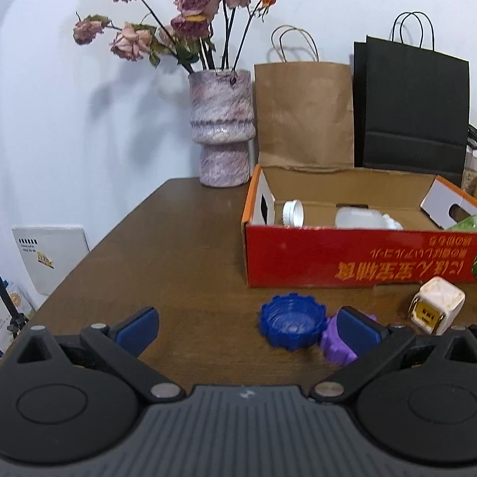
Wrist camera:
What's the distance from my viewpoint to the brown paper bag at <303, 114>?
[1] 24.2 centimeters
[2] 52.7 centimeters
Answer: [2]
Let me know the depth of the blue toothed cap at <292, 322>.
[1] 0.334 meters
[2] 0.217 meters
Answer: [2]
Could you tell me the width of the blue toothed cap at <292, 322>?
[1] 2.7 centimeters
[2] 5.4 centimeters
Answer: [2]
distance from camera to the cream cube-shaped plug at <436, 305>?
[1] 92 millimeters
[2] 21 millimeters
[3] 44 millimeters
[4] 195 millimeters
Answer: [4]
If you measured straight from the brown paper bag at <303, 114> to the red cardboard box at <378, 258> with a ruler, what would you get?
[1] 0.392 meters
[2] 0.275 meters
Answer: [1]
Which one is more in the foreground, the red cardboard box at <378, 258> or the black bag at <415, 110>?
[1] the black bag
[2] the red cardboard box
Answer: [2]
